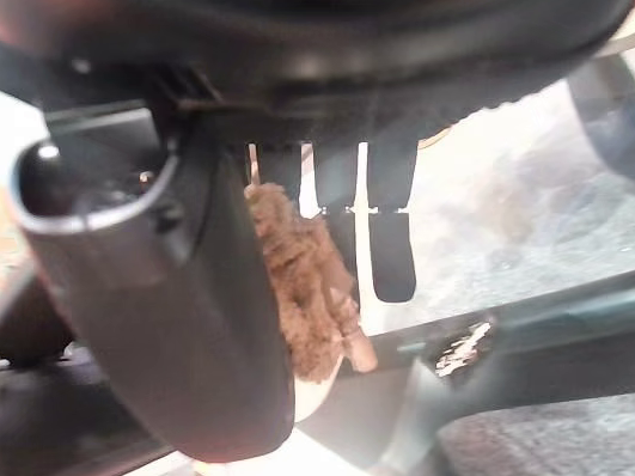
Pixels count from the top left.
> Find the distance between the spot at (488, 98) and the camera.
~2.4 inches.
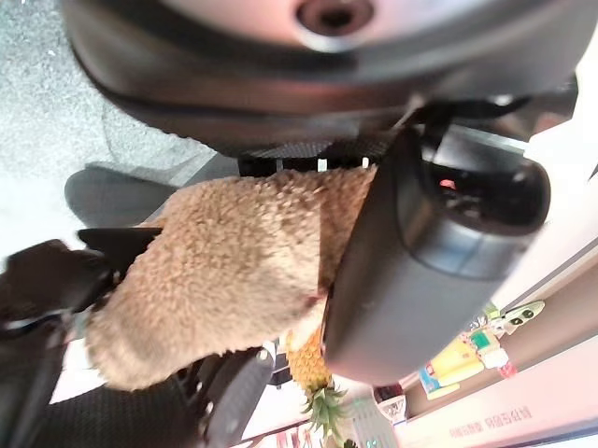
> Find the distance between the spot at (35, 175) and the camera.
~24.1 inches.
